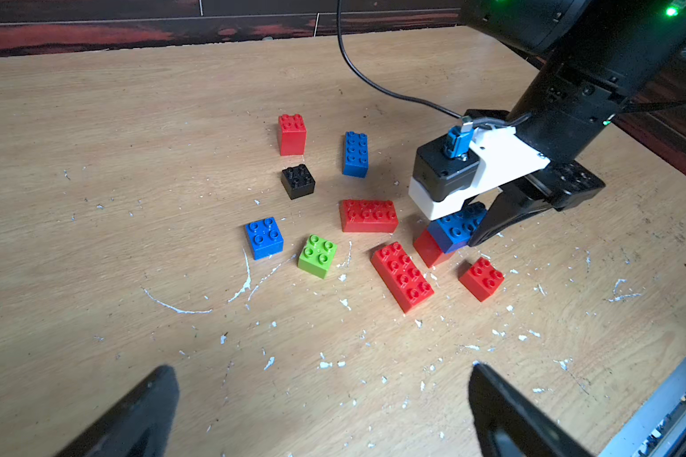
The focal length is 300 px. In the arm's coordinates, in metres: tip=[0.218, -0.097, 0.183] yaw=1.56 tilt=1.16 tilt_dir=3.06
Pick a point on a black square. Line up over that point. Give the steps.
Black square: pixel (298, 180)
Going straight down, the gripper lands at: (278, 432)
Gap right in the picture: about 0.005 m
Gap up in the picture: about 0.228 m
Picture right, in the arm's axes = (cos(yaw), sin(yaw)) = (cos(1.56), sin(1.56)) = (0.011, 1.000)
Picture up, in the arm's axes = (-sin(yaw), cos(yaw)) = (-1.000, 0.011)
Move = gap right * picture right + gap up * picture up = 0.005 * (0.011, 1.000) + 0.228 * (-1.000, 0.011) = (-0.228, 0.008) m
Goal = tip + move = (0.218, -0.097) + (-0.228, 0.008) = (-0.010, -0.089) m
Distance to move = sqrt((-0.228)^2 + 0.008^2) = 0.228 m
Lined up before the move (within 0.02 m)? 0.228 >= 0.02, so no
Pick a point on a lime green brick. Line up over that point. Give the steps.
Lime green brick: pixel (319, 251)
Going straight down, the gripper lands at: (278, 432)
Gap right in the picture: about 0.030 m
Gap up in the picture: about 0.142 m
Picture right, in the arm's axes = (cos(yaw), sin(yaw)) = (cos(1.56), sin(1.56)) = (0.011, 1.000)
Picture up, in the arm's axes = (-sin(yaw), cos(yaw)) = (-1.000, 0.011)
Move = gap right * picture right + gap up * picture up = 0.030 * (0.011, 1.000) + 0.142 * (-1.000, 0.011) = (-0.142, 0.032) m
Goal = tip + move = (0.218, -0.097) + (-0.142, 0.032) = (0.076, -0.065) m
Distance to move = sqrt((-0.142)^2 + 0.032^2) = 0.146 m
Lined up before the move (within 0.02 m)? 0.146 >= 0.02, so no
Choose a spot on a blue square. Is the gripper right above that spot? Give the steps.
Blue square: pixel (262, 230)
Going straight down, the gripper lands at: (278, 432)
Gap right in the picture: about -0.030 m
Gap up in the picture: about 0.159 m
Picture right, in the arm's axes = (cos(yaw), sin(yaw)) = (cos(1.56), sin(1.56)) = (0.011, 1.000)
Picture up, in the arm's axes = (-sin(yaw), cos(yaw)) = (-1.000, 0.011)
Move = gap right * picture right + gap up * picture up = -0.030 * (0.011, 1.000) + 0.159 * (-1.000, 0.011) = (-0.159, -0.028) m
Goal = tip + move = (0.218, -0.097) + (-0.159, -0.028) = (0.059, -0.125) m
Distance to move = sqrt((-0.159)^2 + (-0.028)^2) = 0.161 m
Lined up (within 0.02 m)? 0.161 >= 0.02, so no
